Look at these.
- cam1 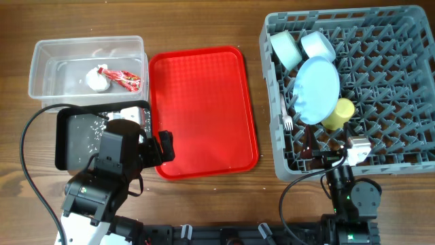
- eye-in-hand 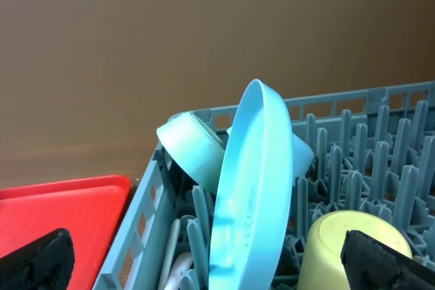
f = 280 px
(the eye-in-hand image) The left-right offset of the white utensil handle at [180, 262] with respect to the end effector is 30 millimetres left.
